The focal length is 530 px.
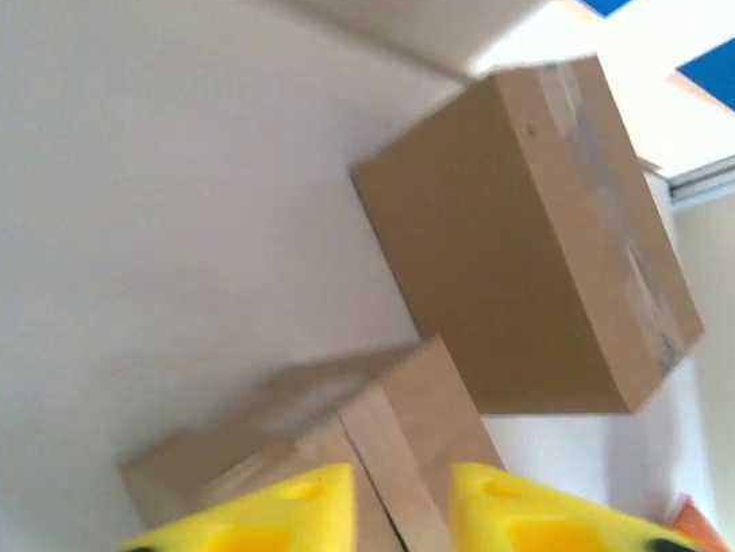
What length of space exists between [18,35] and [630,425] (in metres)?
0.653

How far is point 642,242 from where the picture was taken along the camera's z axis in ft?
1.205

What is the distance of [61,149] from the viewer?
0.335 m

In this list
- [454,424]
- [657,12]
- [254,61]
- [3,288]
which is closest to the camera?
[454,424]

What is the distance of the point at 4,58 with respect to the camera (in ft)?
1.085

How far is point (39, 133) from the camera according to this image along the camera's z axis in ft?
1.086

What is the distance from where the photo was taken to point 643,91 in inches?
23.54

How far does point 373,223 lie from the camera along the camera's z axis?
44.5 centimetres

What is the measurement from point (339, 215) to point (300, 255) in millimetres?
52

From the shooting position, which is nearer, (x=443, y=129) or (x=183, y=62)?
(x=443, y=129)

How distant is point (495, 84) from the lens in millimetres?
315

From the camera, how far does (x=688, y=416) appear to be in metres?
0.657

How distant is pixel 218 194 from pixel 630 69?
45.8 cm

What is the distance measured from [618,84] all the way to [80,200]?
1.799ft

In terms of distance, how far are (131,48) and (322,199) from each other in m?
0.167

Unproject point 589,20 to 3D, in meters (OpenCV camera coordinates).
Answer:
(0.210, -0.240, 0.495)

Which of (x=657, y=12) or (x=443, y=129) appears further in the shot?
(x=657, y=12)

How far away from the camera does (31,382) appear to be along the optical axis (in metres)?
0.299

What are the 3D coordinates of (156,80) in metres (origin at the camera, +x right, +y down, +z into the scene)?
(-0.147, -0.136, 0.379)

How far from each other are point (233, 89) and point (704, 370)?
0.731 meters

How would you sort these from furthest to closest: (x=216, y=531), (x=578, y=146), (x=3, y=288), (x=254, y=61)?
(x=254, y=61), (x=578, y=146), (x=3, y=288), (x=216, y=531)

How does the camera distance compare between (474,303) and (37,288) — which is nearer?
(37,288)

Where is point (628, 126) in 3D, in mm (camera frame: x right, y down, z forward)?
(334, -191, 665)
